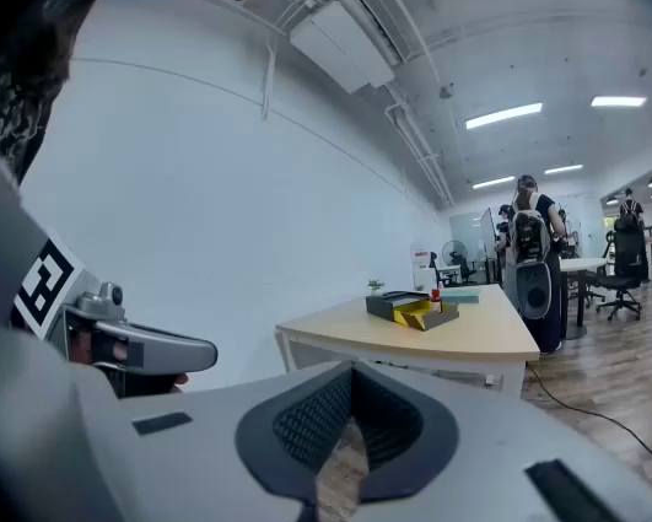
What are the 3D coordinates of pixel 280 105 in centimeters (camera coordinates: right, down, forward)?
(-39.2, -122.6, 122.0)

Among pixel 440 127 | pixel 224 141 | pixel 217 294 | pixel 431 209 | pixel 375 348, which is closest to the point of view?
pixel 375 348

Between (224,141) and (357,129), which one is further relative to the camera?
(357,129)

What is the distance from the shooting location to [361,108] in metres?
2.314

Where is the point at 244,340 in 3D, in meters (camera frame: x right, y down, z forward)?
(-0.405, 0.386, 0.845)

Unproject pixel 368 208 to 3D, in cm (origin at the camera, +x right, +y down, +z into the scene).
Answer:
(46.1, -58.2, 194.3)

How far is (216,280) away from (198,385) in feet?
1.544

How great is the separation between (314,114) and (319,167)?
24.29 inches

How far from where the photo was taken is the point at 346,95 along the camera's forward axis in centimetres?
205.2

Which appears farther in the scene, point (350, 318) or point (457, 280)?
point (457, 280)

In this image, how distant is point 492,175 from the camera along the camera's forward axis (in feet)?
12.424

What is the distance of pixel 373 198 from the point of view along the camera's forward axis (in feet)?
6.752

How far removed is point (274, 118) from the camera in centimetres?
116.9

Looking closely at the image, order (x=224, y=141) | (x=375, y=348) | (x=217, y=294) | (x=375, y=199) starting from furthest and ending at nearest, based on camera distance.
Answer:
(x=375, y=199) > (x=224, y=141) > (x=217, y=294) > (x=375, y=348)

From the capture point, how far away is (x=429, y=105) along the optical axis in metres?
2.427

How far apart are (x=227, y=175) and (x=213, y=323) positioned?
2.445 feet

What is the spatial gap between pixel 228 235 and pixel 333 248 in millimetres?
764

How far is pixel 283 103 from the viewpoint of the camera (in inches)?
48.81

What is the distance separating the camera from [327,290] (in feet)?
4.261

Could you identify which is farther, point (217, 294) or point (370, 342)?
point (217, 294)

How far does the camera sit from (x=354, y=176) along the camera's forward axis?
1832 millimetres

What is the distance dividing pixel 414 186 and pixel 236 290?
4.017 metres

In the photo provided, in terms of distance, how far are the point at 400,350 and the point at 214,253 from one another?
0.863 meters
